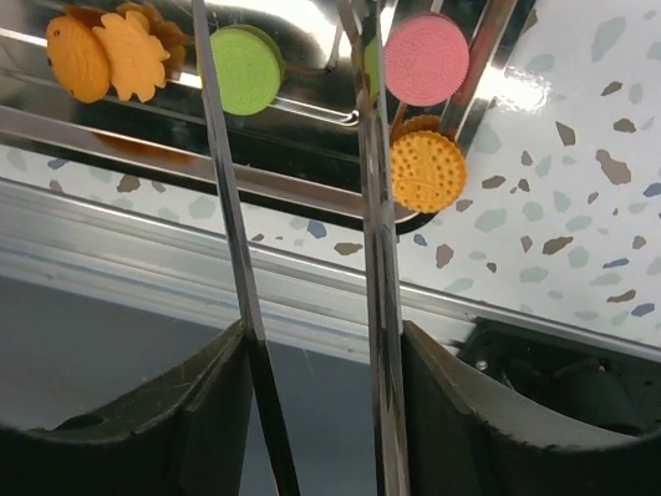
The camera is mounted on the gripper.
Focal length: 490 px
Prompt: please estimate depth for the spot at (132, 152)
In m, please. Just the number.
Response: 0.30

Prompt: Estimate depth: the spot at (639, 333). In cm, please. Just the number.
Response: 37

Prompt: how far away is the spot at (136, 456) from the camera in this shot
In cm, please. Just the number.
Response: 6

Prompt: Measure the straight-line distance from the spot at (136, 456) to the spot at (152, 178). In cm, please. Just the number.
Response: 27

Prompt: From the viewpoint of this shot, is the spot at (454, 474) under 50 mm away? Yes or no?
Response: No

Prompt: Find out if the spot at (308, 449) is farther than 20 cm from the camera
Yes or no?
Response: Yes

